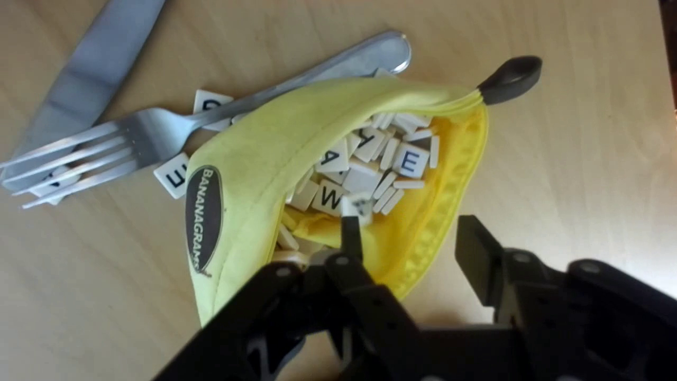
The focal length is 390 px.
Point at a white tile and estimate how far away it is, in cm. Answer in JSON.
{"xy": [410, 160], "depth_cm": 22.7}
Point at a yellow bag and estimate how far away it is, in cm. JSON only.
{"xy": [252, 162], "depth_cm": 18.2}
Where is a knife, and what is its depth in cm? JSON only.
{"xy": [92, 74], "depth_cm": 18.0}
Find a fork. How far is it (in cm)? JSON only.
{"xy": [149, 134], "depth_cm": 19.3}
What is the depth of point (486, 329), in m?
0.096
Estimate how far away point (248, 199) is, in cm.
17.7
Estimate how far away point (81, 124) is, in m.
0.182
